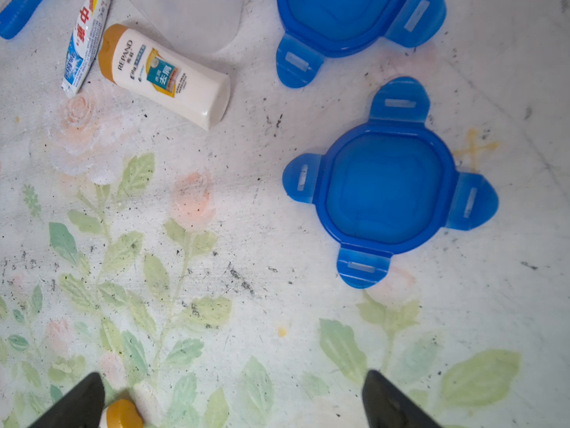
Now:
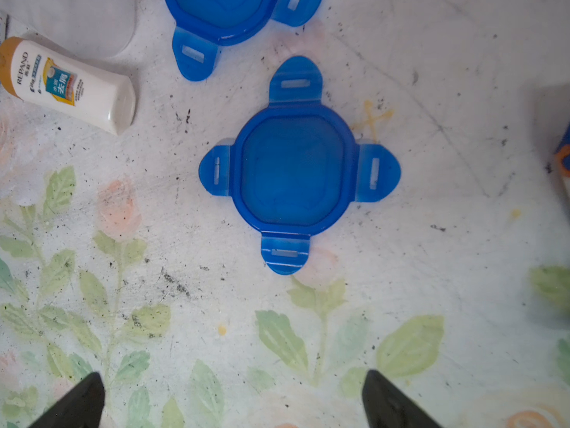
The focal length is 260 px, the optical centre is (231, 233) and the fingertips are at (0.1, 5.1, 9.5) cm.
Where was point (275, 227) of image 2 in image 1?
[356, 240]
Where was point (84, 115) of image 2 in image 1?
[179, 107]
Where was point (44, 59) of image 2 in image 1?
[149, 49]
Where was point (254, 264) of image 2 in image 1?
[326, 274]
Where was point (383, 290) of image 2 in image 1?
[458, 319]
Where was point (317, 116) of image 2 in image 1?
[418, 138]
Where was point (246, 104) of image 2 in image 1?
[341, 116]
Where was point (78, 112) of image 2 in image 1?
[173, 104]
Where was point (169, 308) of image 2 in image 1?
[230, 303]
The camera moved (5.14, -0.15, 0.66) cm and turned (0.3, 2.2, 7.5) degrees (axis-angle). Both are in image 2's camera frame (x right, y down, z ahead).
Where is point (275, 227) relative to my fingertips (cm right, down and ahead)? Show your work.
Match in image 1: (356, 240)
Lens distortion: small
Without the rotation = (356, 240) rotated by (-0.3, -2.2, -7.5) degrees = (344, 226)
Parallax in x = 344 - 275 = 69 px
Pixels from centre = 344 - 231 = 113 px
Depth = (focal length * move right - pixels from centre * move ahead) / parallax = (260 * 5.14 - 113 * 0.66) / 69 = (1336.4 - 74.58) / 69 = 1261.82 / 69 = 18.3 cm
Right of the camera = (x - centre x) * depth / focal length = (275 - 231) * 18.3 / 260 = 3.1 cm
Down from the camera = (y - centre y) * depth / focal length = (227 - 233) * 18.3 / 260 = -0.4 cm
From the fingertips = (right, down, depth) - fingertips = (3.1, -0.4, 18.3) - (0.1, 5.1, 9.5) = (3.0, -5.5, 8.8) cm
Would closing now pinch that exact spot? no
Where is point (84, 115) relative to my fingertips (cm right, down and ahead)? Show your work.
Match in image 1: (179, 107)
Lens distortion: small
Without the rotation = (179, 107) rotated by (-0.3, -2.2, -7.5) degrees = (153, 116)
Parallax in x = 153 - 84 = 69 px
Pixels from centre = 153 - 231 = -78 px
Depth = (focal length * move right - pixels from centre * move ahead) / parallax = (260 * 5.14 - (-78) * 0.66) / 69 = (1336.4 - (-51.48)) / 69 = 1387.88 / 69 = 20.1 cm
Right of the camera ≈ -11.4 cm
Down from the camera ≈ -8.5 cm
From the fingertips = (right, down, depth) - fingertips = (-11.4, -8.5, 20.1) - (0.1, 5.1, 9.5) = (-11.5, -13.6, 10.6) cm
Would closing now pinch that exact spot? no
